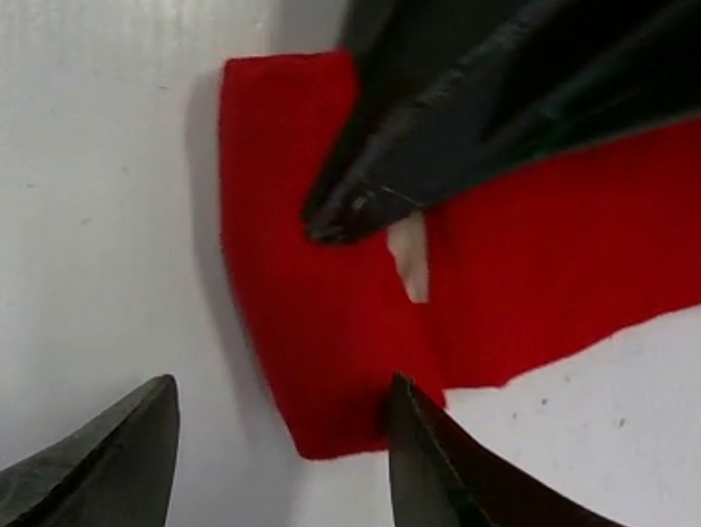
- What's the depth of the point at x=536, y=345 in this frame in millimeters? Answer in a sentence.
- That's 190 mm.
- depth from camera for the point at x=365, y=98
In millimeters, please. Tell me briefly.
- Looks like 135 mm.
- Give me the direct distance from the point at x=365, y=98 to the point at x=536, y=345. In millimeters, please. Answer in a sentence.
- It's about 87 mm.
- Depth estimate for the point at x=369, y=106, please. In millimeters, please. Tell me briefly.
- Approximately 133 mm.
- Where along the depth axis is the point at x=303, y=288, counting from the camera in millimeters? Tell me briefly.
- Approximately 155 mm.
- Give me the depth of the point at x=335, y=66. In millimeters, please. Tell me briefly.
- Somewhere near 139 mm.
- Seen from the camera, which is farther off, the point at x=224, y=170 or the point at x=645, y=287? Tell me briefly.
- the point at x=645, y=287
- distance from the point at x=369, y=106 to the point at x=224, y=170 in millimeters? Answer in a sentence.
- I'd say 34 mm.
